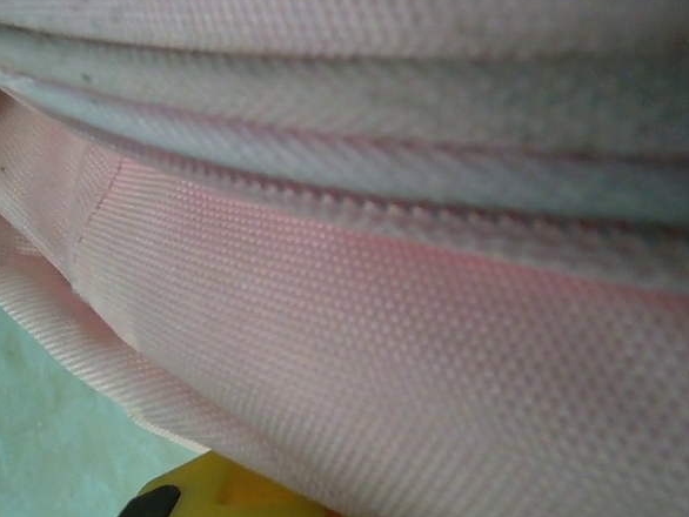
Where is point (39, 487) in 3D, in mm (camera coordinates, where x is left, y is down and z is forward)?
(141, 106, 209)

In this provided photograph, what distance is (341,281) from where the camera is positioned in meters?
0.065

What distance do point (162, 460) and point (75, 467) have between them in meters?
0.056

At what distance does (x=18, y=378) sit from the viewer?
22.6cm

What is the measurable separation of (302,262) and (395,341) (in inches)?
0.70

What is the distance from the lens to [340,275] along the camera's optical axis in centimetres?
6.5

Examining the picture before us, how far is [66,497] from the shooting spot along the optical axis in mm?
199

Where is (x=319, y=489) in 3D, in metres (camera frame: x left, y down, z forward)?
(0.003, 0.032, 0.063)

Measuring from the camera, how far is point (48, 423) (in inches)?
8.27

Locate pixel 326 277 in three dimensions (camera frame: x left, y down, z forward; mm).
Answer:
(3, 3, 66)

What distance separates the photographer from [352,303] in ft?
0.210

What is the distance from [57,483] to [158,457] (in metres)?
0.068

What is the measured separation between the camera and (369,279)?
0.064 meters

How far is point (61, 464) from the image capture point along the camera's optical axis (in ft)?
0.665

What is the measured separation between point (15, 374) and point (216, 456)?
217 millimetres

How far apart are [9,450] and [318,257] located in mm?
245

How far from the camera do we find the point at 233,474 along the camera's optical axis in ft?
0.224
